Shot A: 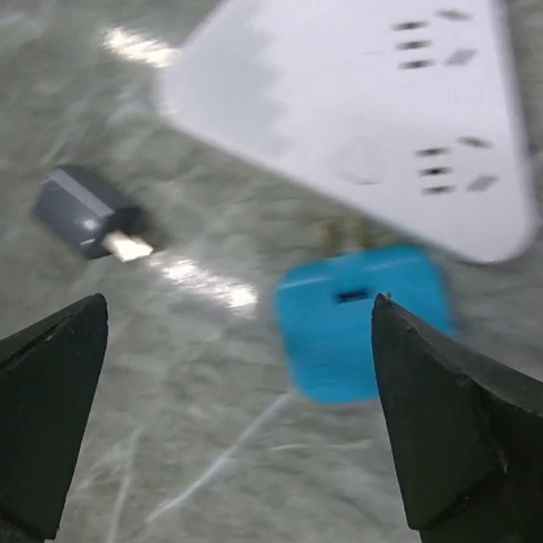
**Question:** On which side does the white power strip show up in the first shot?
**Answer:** right

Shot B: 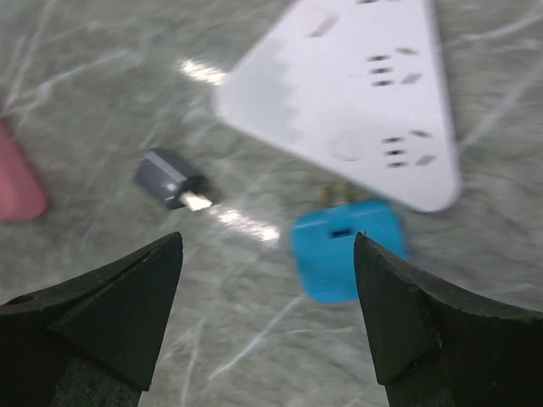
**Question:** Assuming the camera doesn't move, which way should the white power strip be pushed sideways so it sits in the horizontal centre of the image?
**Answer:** left

